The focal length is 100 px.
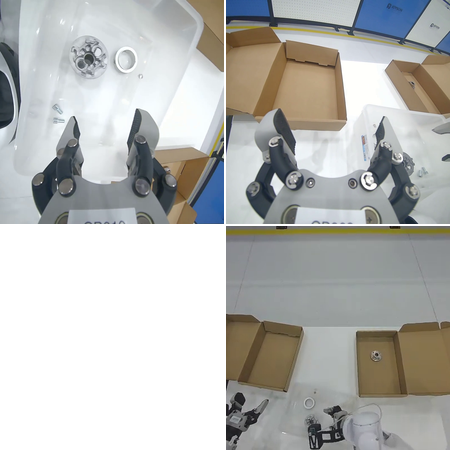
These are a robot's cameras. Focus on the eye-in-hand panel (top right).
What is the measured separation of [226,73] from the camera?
263mm

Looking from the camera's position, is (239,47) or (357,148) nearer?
(357,148)

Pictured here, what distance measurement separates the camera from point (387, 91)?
1.570 ft

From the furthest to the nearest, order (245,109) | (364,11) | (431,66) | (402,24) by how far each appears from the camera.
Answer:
1. (402,24)
2. (364,11)
3. (431,66)
4. (245,109)

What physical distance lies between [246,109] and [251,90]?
6.0cm

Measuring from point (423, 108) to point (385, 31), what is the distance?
2.151 metres

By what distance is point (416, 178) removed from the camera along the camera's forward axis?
314mm

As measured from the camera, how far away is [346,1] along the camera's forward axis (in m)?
1.351

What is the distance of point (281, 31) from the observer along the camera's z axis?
1.327 m

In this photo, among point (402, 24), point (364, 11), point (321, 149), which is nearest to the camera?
point (321, 149)

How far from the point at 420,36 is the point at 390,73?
2.580 meters

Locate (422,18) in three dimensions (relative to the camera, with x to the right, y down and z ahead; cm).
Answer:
(157.7, -171.9, 180.1)

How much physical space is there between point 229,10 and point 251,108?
2.076m

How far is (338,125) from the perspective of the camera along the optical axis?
269mm

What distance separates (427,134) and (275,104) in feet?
1.871

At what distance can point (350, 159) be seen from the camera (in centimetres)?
28.5

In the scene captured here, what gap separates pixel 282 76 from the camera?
1.185 ft

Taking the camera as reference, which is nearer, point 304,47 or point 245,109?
point 245,109

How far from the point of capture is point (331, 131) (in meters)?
0.312

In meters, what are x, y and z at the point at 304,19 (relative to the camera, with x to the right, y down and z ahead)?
(-0.503, -1.402, 1.423)

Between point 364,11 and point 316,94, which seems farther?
point 364,11

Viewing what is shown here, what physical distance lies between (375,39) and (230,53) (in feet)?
7.538

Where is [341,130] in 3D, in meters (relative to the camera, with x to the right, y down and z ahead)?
(0.010, 0.059, 0.321)
